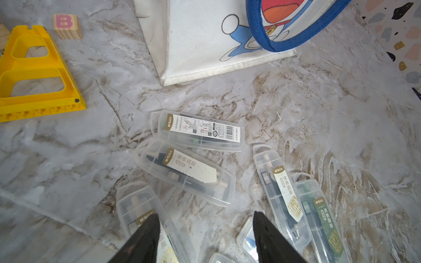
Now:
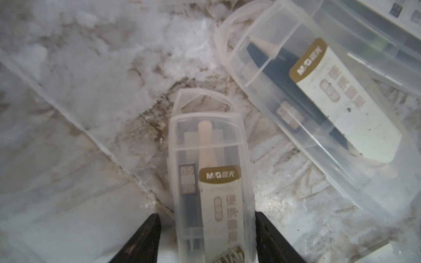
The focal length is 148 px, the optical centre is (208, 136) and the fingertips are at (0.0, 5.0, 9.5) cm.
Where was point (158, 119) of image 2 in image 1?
[110, 200]
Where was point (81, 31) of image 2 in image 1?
[64, 172]
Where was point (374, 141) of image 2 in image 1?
[205, 175]
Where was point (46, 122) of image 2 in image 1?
[40, 227]
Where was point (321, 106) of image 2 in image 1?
[179, 170]
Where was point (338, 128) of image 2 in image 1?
[189, 175]
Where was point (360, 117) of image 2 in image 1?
[196, 168]
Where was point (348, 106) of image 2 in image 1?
[190, 166]
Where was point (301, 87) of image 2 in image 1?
[169, 166]
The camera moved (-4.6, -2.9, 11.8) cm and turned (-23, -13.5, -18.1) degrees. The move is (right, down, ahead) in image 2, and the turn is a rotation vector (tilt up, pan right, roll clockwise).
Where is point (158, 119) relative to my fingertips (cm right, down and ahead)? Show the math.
Match in image 1: (110, 200)
Lens distortion: small
Corrected for the turn = (110, 200) rotated by (23, 13.5, 18.1) degrees = (153, 111)
Parallax in y = 111 - 119 = -8 px, too small to triangulate
Estimated depth ≈ 9.1 cm
Right of the camera = (x - centre x) * depth / focal length = (158 - 208) * 9.1 / 148 = -3.1 cm
Down from the camera = (y - centre y) * depth / focal length = (119 - 136) * 9.1 / 148 = -1.0 cm
From the fingertips = (right, down, depth) - fingertips = (-3.1, -1.0, 9.1) - (0.0, 5.0, 9.5) = (-3.1, -6.0, -0.4) cm
Between the fingers? no
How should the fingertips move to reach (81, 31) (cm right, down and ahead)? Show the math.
Match in image 1: (64, 172)
Lens distortion: small, but non-square pixels can throw off triangulation
Estimated depth ≈ 8.3 cm
Right of the camera ≈ -7.1 cm
Down from the camera ≈ -5.6 cm
From the fingertips = (right, down, depth) - fingertips = (-7.1, -5.6, 8.3) - (0.0, 5.0, 9.5) = (-7.1, -10.6, -1.2) cm
Between the fingers? no
